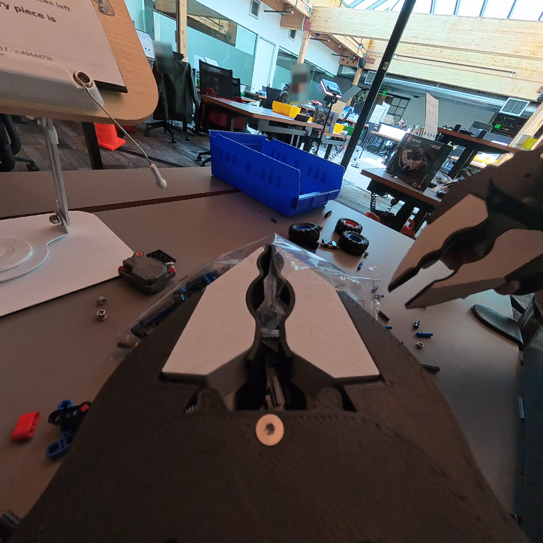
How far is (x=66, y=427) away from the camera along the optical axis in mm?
146

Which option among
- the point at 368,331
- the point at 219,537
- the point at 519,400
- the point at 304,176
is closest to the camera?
the point at 219,537

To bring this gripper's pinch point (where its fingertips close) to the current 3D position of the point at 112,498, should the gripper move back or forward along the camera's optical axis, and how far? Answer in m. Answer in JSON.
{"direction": "back", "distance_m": 0.111}

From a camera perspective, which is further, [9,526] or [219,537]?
[9,526]

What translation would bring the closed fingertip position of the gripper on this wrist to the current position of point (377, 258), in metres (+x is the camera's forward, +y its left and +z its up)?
(0.302, -0.211, 0.011)

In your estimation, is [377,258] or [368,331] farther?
[377,258]

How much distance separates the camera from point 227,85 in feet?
8.921

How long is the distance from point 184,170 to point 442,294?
61.4cm

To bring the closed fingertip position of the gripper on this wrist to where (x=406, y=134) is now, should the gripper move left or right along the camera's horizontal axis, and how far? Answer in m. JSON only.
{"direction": "right", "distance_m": 0.955}

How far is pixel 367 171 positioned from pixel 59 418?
5.817ft

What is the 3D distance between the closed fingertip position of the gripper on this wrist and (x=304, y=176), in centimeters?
56.7

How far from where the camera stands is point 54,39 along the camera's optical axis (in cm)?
17.5

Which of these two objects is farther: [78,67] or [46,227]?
[46,227]

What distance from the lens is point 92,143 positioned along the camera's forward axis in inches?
60.13

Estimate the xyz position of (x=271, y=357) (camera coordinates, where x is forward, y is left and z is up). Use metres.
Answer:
(0.226, 0.000, -0.085)

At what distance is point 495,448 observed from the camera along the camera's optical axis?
209 millimetres

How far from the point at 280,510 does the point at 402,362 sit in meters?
0.049

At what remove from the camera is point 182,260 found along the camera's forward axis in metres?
0.311

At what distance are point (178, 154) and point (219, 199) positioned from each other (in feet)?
10.271

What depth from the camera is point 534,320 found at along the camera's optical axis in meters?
0.377

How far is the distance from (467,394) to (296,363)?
29.3 cm

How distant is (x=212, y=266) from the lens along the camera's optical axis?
23.3 cm

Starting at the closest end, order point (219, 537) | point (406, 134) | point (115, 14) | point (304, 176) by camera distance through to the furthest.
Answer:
point (219, 537)
point (115, 14)
point (304, 176)
point (406, 134)

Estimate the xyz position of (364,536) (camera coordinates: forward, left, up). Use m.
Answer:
(0.037, -0.015, -0.043)

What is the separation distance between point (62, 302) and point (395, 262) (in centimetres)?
51.0

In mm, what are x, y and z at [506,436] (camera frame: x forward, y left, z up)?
(220, -227, -159)

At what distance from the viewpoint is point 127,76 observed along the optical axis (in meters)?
0.219
